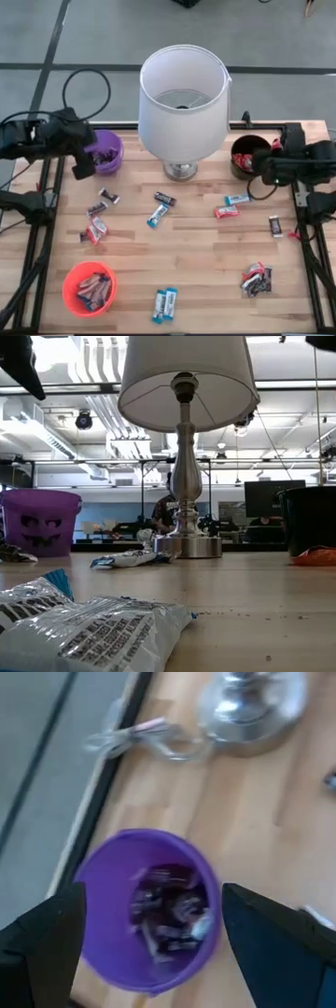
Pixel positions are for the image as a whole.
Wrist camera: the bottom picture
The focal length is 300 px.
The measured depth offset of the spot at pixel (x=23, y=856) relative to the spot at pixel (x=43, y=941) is one thousand four hundred seventy millimetres.
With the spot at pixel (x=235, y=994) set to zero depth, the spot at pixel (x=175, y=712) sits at one hundred nine millimetres.
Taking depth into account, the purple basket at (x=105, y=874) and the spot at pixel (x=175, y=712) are two hundred sixty-six millimetres apart.
